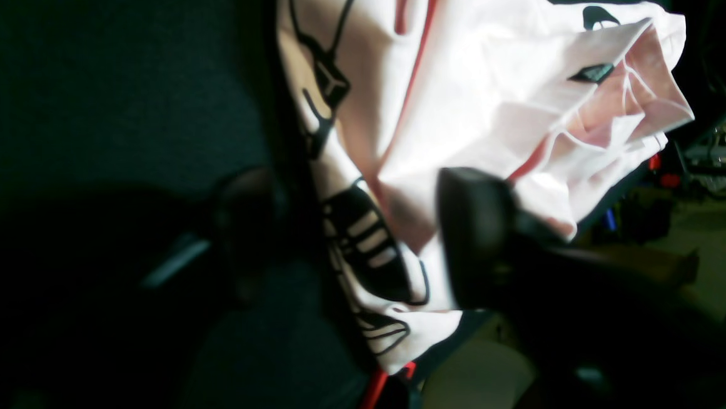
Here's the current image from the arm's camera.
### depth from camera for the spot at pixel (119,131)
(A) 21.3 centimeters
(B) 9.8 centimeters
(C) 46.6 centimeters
(B) 9.8 centimeters

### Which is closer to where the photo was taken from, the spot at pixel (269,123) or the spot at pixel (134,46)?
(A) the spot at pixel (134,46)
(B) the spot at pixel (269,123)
(A) the spot at pixel (134,46)

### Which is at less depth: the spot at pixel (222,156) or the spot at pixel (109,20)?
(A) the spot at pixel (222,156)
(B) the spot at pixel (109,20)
(B) the spot at pixel (109,20)

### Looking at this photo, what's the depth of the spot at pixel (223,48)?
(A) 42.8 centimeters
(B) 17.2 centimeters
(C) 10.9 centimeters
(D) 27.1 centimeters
(C) 10.9 centimeters

